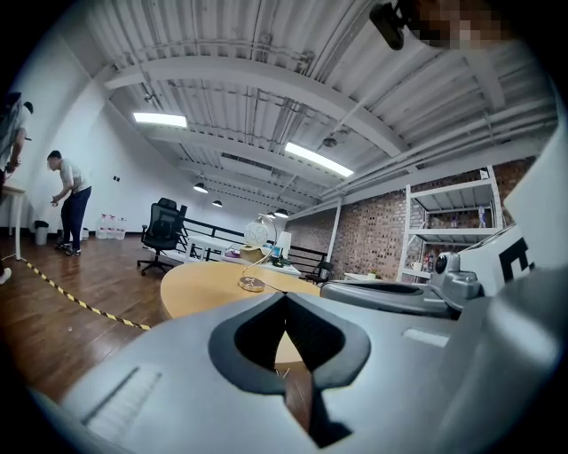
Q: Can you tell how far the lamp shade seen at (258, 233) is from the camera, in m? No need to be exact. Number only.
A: 0.67
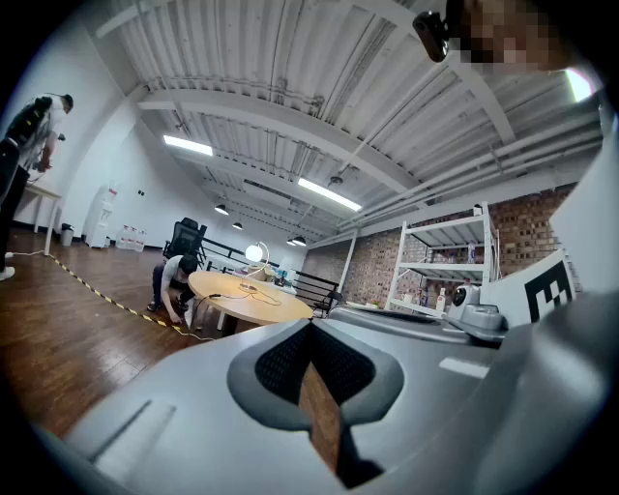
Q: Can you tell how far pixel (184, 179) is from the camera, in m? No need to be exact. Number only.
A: 3.57
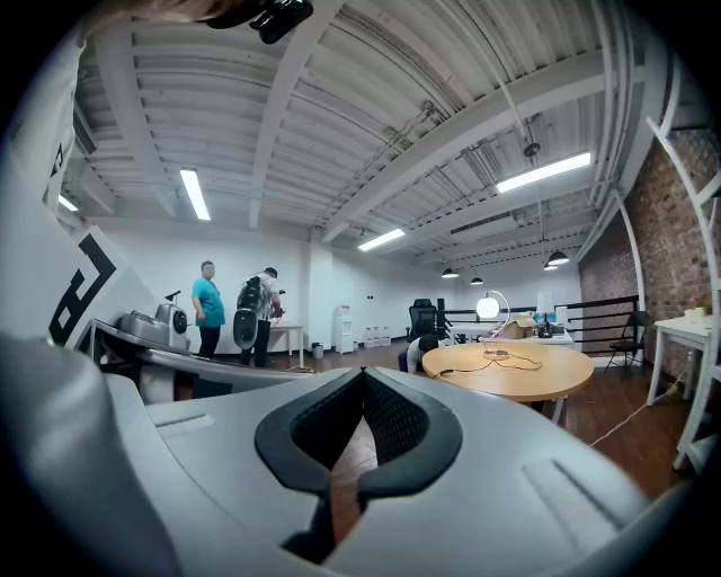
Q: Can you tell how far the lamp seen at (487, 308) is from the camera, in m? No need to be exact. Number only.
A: 0.86
